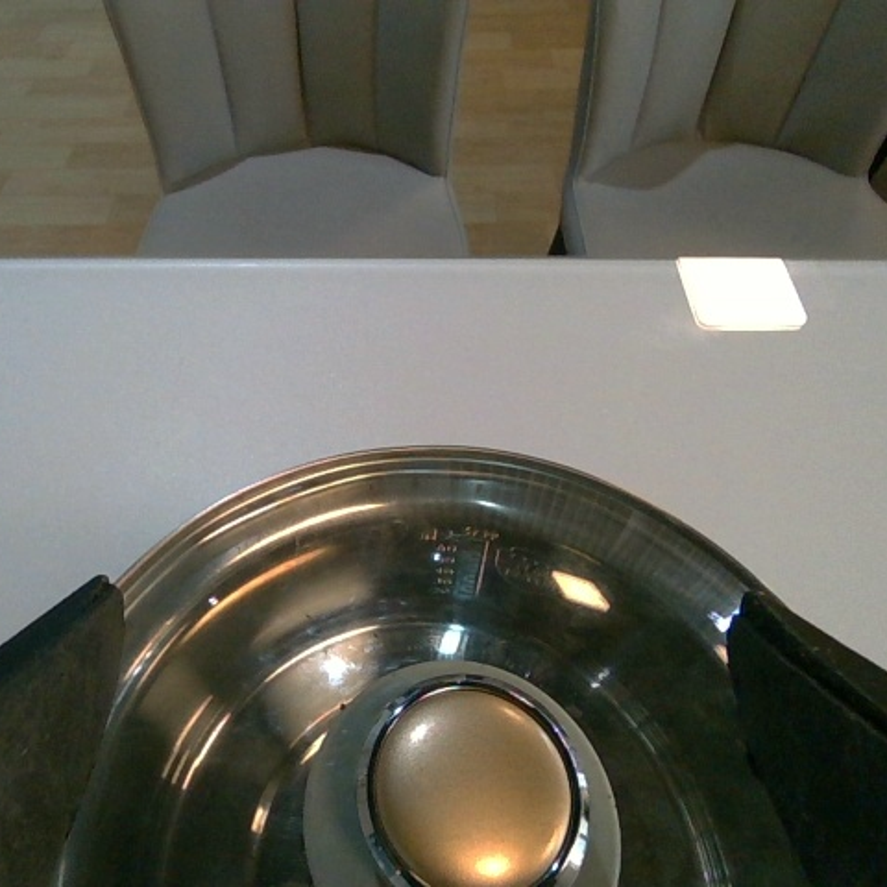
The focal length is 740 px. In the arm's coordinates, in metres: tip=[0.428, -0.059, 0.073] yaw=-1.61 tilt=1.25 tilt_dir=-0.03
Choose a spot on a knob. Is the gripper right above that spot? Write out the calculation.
Knob: pixel (477, 786)
Where the gripper would land: (400, 761)
Offset right in the image ≈ 0.015 m
Offset up in the image ≈ -0.004 m
Image right, in the arm's axes = (cos(yaw), sin(yaw)) = (cos(-1.61), sin(-1.61)) = (-0.039, -0.999)
Image up, in the arm's axes = (-sin(yaw), cos(yaw)) = (0.999, -0.039)
Move = offset right × image right + offset up × image up = 0.015 × (-0.039, -0.999) + (-0.004) × (0.999, -0.039) = (-0.005, -0.015) m
Goal = tip + move = (0.428, -0.059) + (-0.005, -0.015) = (0.423, -0.074) m
Length of the move = √((-0.005)² + (-0.015)²) = 0.016 m
Lined up (within 0.02 m)? 0.016 < 0.02, so yes
